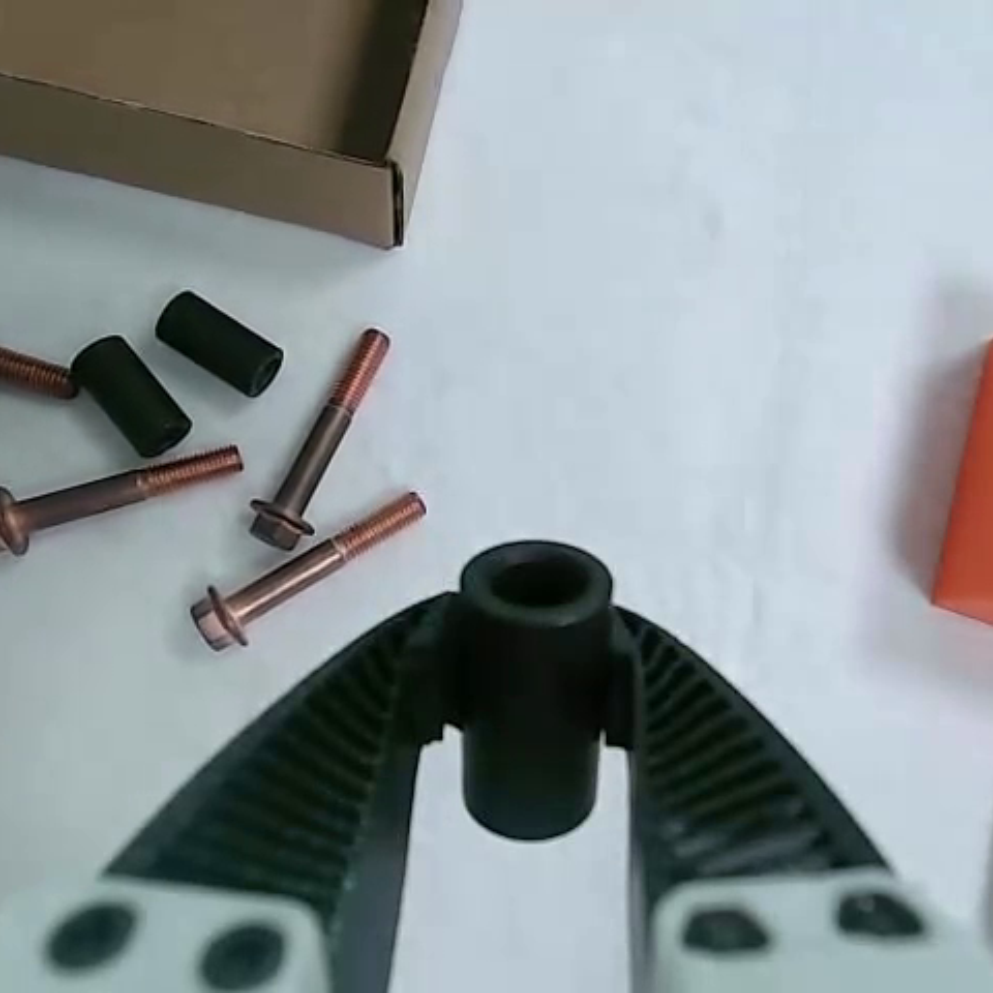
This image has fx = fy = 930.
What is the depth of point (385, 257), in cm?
30.7
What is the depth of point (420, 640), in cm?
12.2
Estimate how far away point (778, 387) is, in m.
0.319
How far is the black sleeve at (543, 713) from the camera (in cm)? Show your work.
Actual size ≈ 4.4 cm
Endpoints: (532, 540), (551, 839)
Apparent size = √((551 − 532)² + (839 − 540)²) = 300 px
Distance from the camera = focal length × actual size ÷ apparent size = 930 × 4.4 ÷ 300 = 13.6 cm
